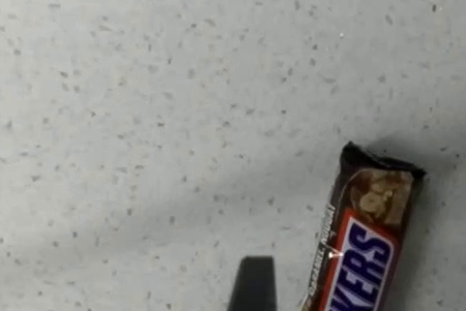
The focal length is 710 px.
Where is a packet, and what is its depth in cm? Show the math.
Location: (350, 286)
Edge pixels: (315, 260), (391, 283)
Size in the image = √((391 - 315)² + (283 - 260)²) = 79 px
Actual size ≈ 3.1 cm
Depth = focal length × actual size / size in the image = 710 × 3.1 / 79 = 27.9 cm
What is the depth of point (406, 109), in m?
0.278
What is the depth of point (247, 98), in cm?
27.2
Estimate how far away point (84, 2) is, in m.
0.259
